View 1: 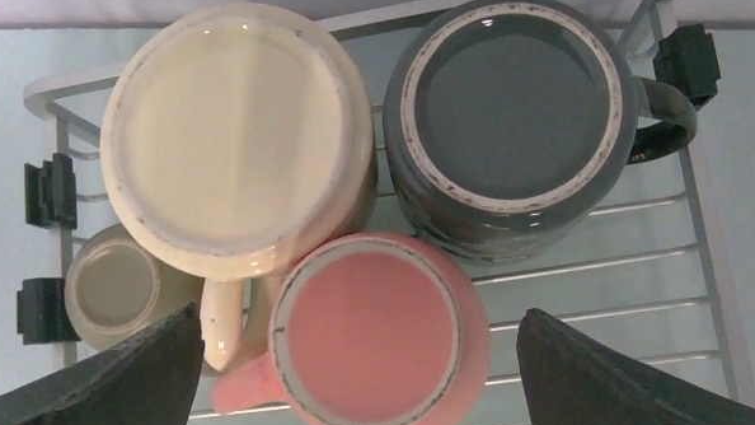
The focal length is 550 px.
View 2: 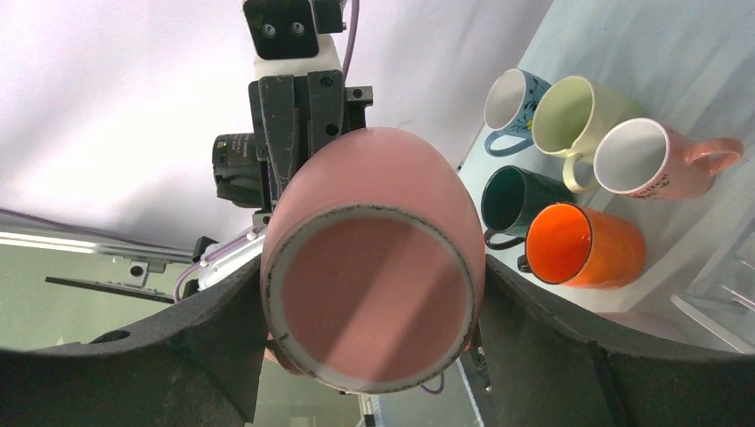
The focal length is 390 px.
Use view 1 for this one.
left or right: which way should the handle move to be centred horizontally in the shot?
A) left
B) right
B) right

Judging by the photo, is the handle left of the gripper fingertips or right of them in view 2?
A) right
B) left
A) right

